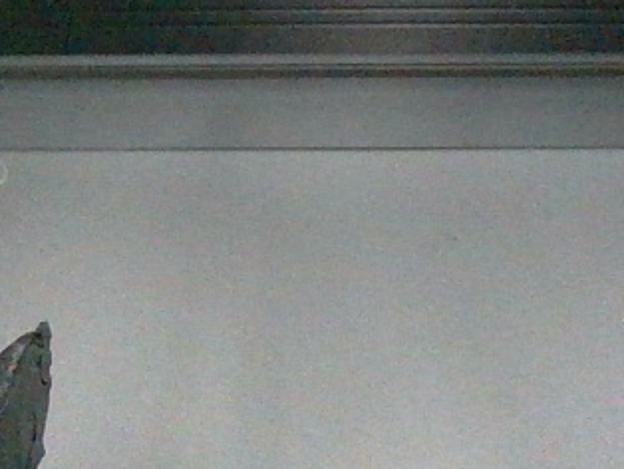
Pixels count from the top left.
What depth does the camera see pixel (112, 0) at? 109.2 cm.
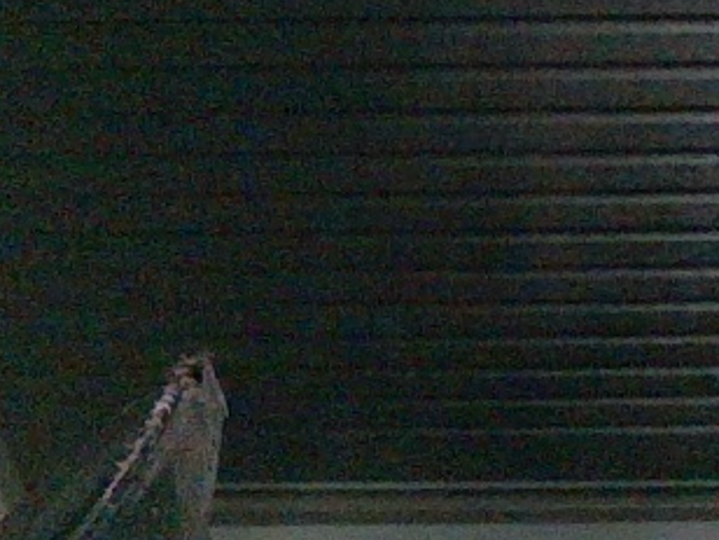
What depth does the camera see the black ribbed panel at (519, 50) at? 39.7 cm.
